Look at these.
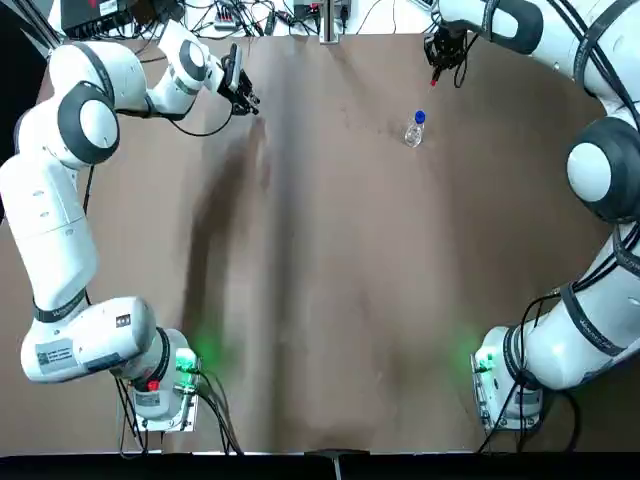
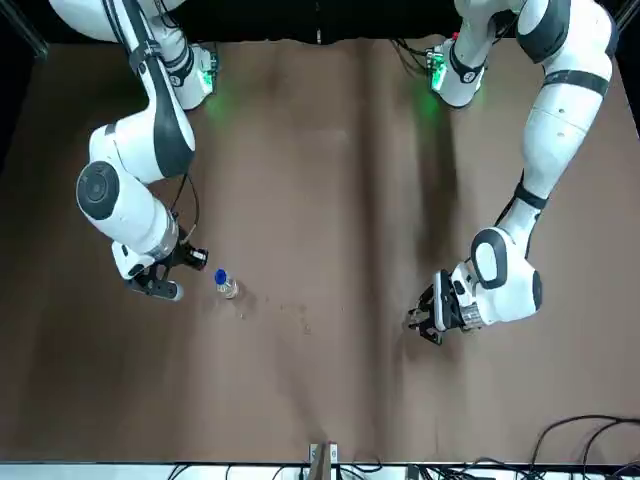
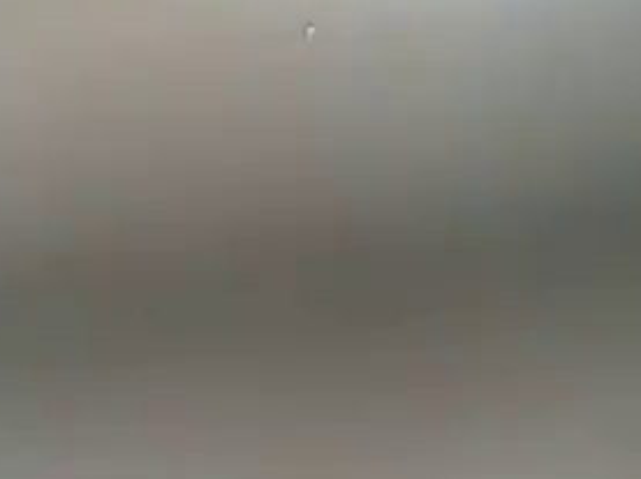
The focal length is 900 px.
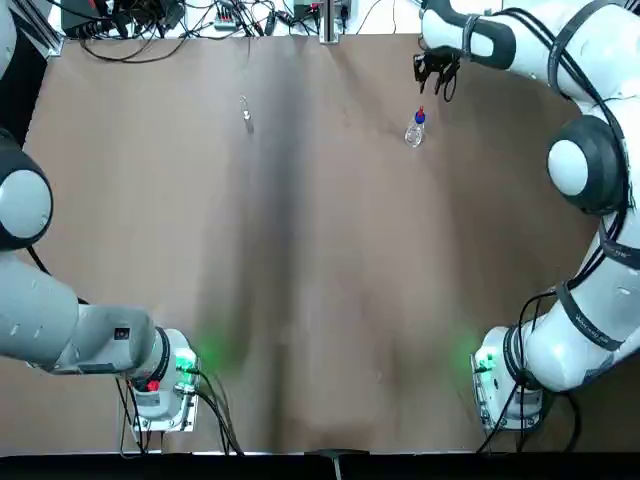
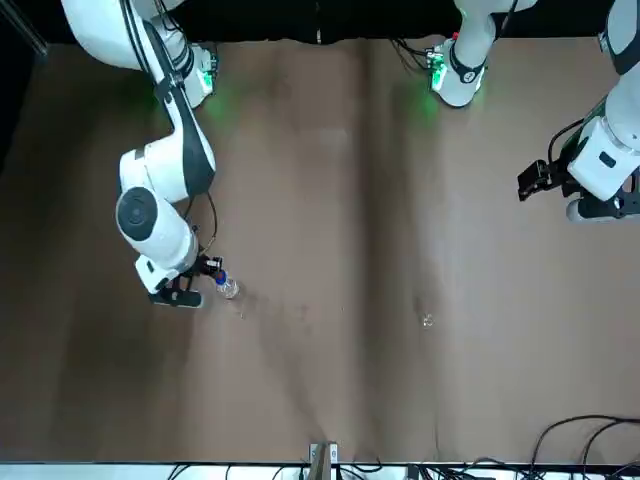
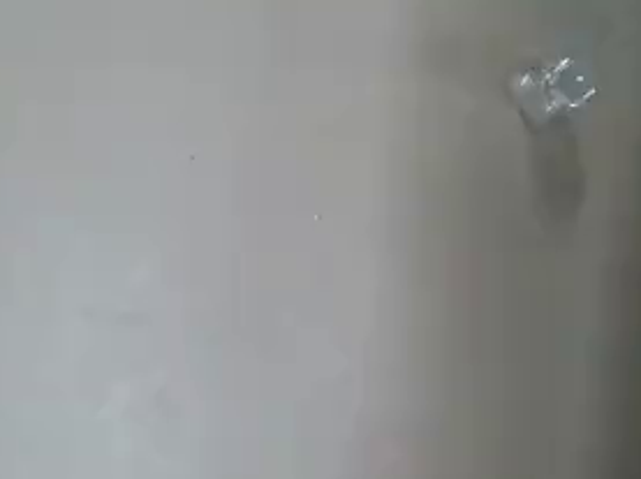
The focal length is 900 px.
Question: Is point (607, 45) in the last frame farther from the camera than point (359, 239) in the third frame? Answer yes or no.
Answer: Yes.

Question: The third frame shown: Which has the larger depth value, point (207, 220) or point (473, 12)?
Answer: Point (473, 12).

